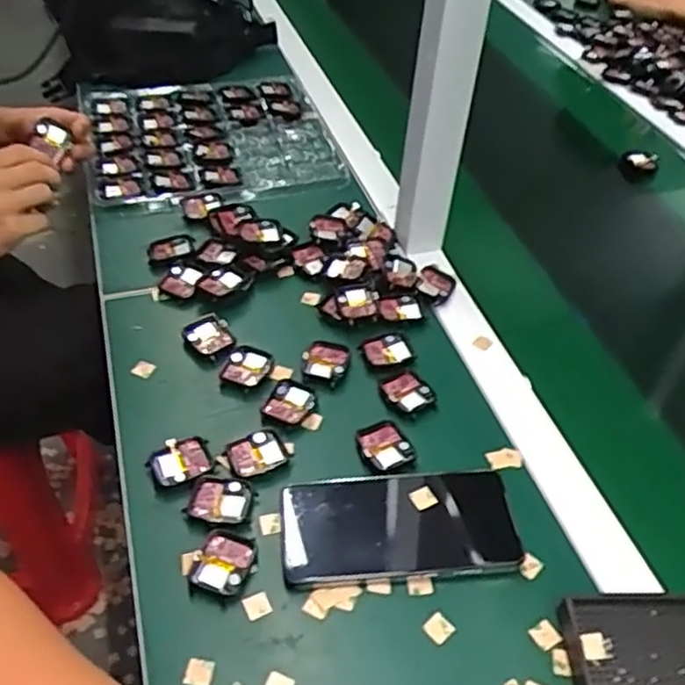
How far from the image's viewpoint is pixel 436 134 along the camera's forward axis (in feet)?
2.108

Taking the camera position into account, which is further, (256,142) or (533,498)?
(256,142)

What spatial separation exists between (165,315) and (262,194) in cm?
19.8

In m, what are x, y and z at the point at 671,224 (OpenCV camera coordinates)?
(0.393, -0.141, 0.845)

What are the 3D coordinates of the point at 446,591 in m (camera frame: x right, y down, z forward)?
(0.070, 0.167, 0.473)

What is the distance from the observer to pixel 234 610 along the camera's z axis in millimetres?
460

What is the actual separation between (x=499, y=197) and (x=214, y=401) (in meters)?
0.372

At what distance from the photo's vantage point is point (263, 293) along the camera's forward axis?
678 mm

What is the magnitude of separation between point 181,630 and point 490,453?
10.22 inches

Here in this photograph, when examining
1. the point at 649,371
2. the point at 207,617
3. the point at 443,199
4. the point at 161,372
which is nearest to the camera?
the point at 207,617

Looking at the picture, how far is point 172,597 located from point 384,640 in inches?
5.56

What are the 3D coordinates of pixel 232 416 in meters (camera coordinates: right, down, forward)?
(-0.088, 0.059, 0.565)

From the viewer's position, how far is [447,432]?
22.06 inches

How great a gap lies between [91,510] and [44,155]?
2.644 feet

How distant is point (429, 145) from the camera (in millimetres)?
649

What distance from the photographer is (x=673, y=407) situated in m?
1.066

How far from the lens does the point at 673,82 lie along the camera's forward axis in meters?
1.031

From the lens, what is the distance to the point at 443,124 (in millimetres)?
636

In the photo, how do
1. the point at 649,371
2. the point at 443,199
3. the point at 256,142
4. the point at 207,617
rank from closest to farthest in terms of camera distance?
1. the point at 207,617
2. the point at 443,199
3. the point at 256,142
4. the point at 649,371

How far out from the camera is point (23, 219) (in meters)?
0.697

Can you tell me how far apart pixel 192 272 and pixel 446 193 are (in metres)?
0.259

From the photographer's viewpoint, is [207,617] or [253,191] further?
[253,191]

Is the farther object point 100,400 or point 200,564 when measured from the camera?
point 100,400
